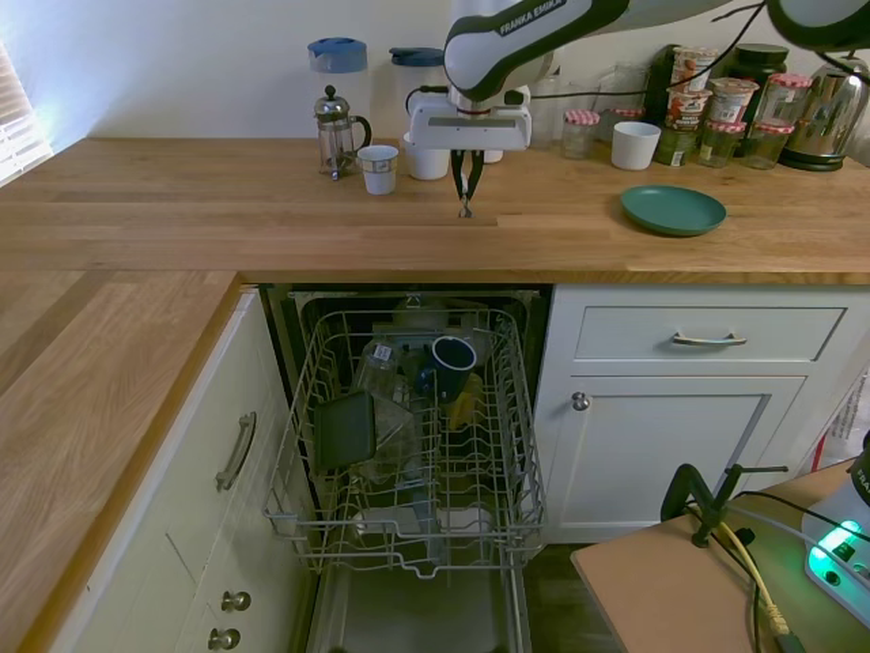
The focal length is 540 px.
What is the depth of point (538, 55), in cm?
61.7
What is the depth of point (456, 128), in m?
0.866
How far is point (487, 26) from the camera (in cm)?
63.5
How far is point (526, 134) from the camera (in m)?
0.872
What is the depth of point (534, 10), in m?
0.590
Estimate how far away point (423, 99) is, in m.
0.842
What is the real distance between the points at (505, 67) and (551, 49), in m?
0.061
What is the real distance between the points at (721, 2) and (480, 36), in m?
0.256
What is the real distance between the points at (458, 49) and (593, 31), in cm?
16.7
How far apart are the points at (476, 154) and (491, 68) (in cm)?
25.3
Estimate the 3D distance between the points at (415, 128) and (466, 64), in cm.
21.1
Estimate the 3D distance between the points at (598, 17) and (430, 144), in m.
0.373
